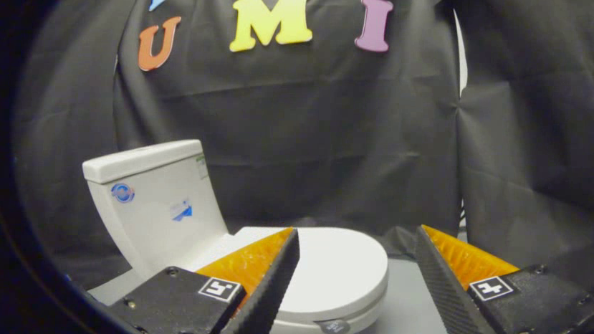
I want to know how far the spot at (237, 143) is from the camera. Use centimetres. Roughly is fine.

Somewhere near 97 centimetres.

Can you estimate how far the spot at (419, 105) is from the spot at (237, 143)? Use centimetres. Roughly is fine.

They're about 77 centimetres apart.

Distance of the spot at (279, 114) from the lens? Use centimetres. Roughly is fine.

It's roughly 90 centimetres from the lens.

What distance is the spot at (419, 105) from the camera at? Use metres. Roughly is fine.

0.76 metres.

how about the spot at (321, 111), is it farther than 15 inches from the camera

yes

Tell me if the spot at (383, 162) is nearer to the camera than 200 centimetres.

yes

